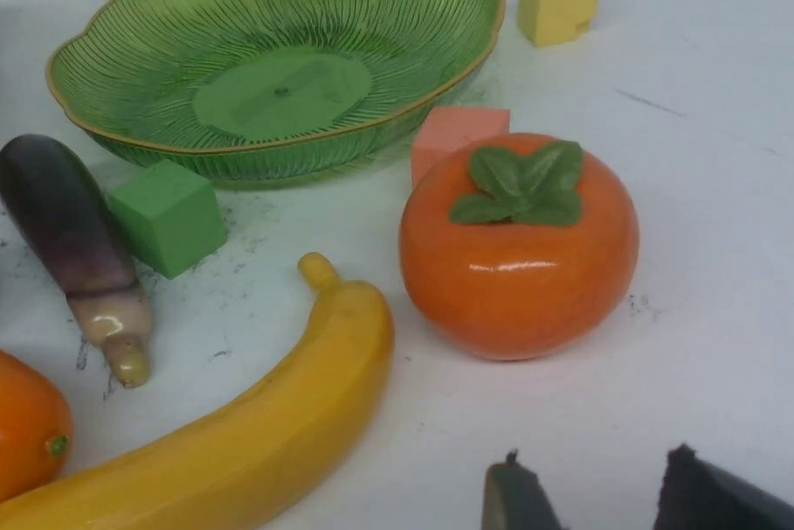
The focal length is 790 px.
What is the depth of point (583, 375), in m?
0.285
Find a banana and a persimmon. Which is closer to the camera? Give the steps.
Banana: at (120, 521), depth ≈ 22.4 cm
Persimmon: at (521, 224), depth ≈ 26.1 cm
Depths: 22.4 < 26.1
Closer to the camera: banana
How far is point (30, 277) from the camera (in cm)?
38.0
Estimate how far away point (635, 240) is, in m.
0.270
